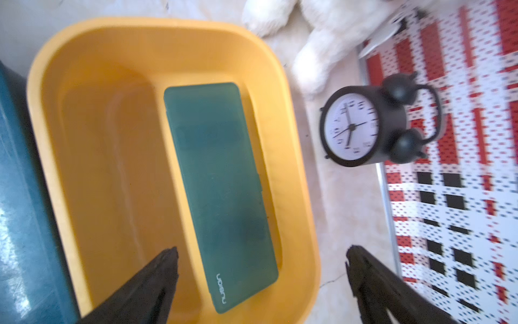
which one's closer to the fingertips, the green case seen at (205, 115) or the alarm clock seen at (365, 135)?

the green case

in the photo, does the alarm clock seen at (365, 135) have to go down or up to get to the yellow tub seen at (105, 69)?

up

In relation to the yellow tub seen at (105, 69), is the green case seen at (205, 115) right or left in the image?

right

